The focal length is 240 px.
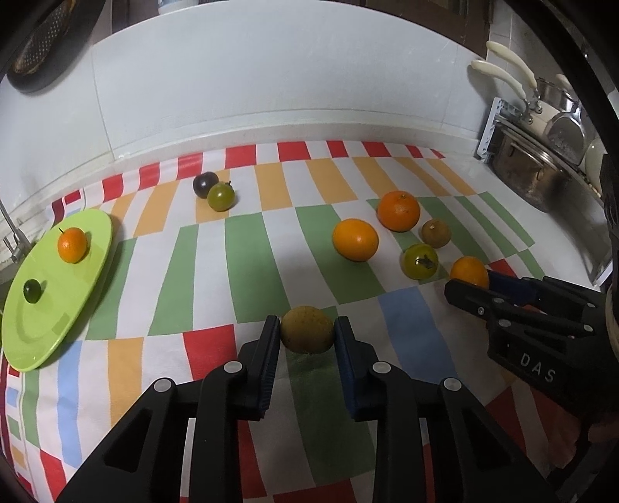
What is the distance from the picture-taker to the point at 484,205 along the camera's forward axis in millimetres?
267

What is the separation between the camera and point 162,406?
52 mm

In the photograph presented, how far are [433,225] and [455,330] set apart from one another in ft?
0.314

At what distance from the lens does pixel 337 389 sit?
12.4 centimetres

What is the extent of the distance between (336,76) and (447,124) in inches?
10.37

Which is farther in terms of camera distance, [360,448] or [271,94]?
[271,94]

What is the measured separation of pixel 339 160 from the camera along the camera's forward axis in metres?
0.312

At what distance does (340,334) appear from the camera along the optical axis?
0.326 feet

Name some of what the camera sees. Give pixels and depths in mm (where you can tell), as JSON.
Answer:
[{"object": "dark green fruit", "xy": [32, 291]}, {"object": "brown fruit", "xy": [306, 329], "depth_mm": 106}, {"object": "green plate", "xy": [57, 298]}, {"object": "striped cloth", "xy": [216, 271], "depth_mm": 178}]

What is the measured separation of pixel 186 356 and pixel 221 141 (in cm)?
28.6

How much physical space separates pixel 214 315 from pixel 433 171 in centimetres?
36.2

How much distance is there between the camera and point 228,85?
24.4 cm

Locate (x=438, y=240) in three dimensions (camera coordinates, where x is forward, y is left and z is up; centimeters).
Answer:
(19.2, -12.0, 2.1)

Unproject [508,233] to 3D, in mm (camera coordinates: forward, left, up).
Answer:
(229, -267, 38)

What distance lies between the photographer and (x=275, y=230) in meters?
0.211

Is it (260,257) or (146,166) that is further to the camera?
(146,166)

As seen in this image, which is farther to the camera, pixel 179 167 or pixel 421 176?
pixel 421 176

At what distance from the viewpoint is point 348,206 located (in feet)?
0.785
